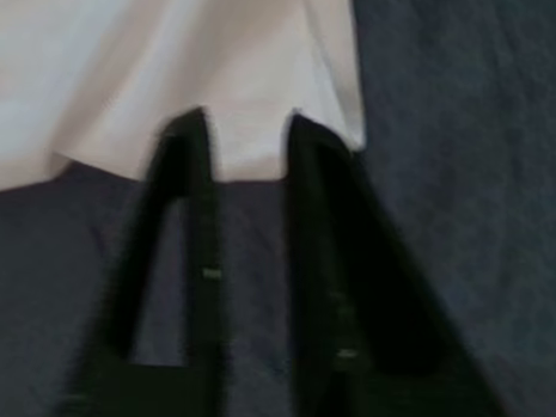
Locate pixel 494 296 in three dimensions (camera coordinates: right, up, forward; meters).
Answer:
(0.064, -0.026, 0.246)

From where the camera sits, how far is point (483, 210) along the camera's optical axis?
24.1cm

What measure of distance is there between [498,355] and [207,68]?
12.5 centimetres

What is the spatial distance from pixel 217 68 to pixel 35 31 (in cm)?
6.9

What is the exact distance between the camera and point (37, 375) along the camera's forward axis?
326 millimetres

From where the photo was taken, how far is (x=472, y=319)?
0.249 m

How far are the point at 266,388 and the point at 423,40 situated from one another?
138 millimetres

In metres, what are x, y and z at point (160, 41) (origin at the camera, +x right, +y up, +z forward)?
(-0.037, 0.053, 0.238)

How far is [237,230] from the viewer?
0.267 metres

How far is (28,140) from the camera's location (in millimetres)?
256

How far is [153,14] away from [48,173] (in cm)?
6.6

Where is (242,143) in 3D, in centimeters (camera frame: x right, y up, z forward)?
(-1.2, 2.0, 24.1)

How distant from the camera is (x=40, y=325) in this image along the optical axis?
1.025ft

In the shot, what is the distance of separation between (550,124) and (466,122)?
0.075 feet

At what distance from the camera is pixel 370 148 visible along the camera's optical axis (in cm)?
24.1

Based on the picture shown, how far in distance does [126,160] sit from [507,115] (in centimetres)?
11.7

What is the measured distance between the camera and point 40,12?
0.256 m

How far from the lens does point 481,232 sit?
0.242 meters
